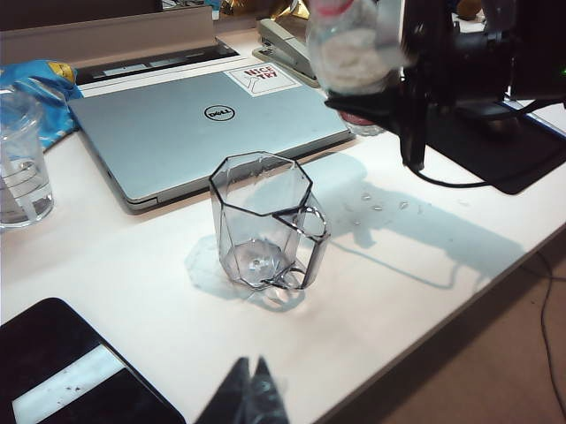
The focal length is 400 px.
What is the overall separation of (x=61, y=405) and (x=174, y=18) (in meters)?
0.644

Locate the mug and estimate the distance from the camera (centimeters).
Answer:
[264,220], 29.3 centimeters

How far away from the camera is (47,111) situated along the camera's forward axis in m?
0.510

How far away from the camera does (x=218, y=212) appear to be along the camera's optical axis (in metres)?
0.306

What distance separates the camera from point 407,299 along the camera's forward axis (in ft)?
1.221

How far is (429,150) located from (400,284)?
25.3cm

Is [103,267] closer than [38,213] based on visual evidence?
Yes

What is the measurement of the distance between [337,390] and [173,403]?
120 millimetres

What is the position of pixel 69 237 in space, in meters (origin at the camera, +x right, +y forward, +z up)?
(-0.212, 0.387, -0.023)

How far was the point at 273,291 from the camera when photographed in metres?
0.364

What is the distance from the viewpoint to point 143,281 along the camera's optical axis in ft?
1.180

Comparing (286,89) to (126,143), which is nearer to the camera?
(126,143)

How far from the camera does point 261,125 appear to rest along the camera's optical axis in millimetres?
526

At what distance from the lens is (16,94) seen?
34.8 centimetres

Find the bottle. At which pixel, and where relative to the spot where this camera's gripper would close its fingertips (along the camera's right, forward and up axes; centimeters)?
[350, 48], offset (5.6, 21.6, 16.5)

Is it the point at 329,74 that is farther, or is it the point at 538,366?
the point at 538,366

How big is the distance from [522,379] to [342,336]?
1.120 metres

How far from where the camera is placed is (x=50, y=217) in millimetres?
403

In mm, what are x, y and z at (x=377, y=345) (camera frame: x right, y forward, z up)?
(72, 335, -111)
